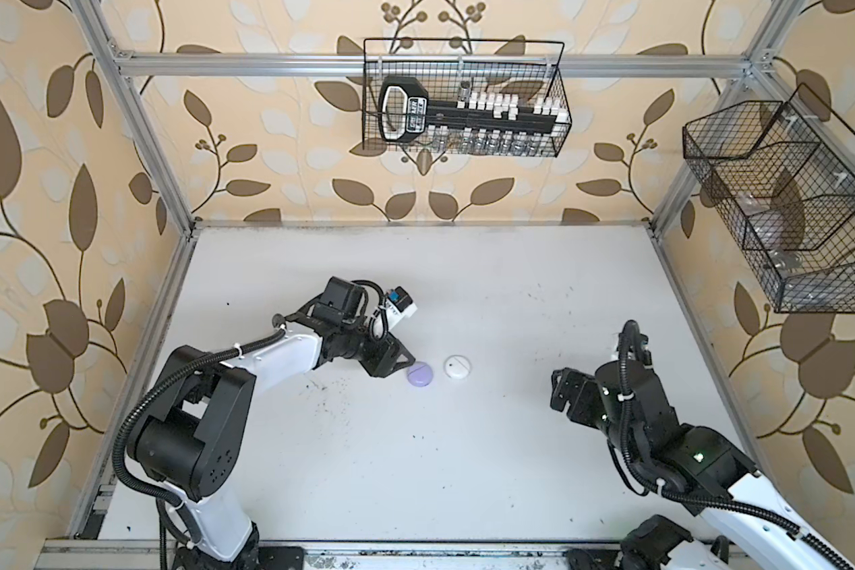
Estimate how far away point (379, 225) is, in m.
1.25
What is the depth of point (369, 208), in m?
1.23
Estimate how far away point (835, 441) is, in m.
0.77
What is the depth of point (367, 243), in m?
1.22
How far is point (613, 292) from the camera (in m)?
1.10
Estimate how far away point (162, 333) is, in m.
1.06
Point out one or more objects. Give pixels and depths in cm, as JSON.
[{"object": "aluminium frame back bar", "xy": [124, 64], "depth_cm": 93.2}, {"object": "black tool with white parts", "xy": [407, 110], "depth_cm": 84.7}]
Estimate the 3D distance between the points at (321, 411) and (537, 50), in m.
0.78
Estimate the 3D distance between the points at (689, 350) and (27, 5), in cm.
131.1
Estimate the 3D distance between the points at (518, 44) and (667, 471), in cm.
74.9
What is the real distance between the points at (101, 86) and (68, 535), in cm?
80.4
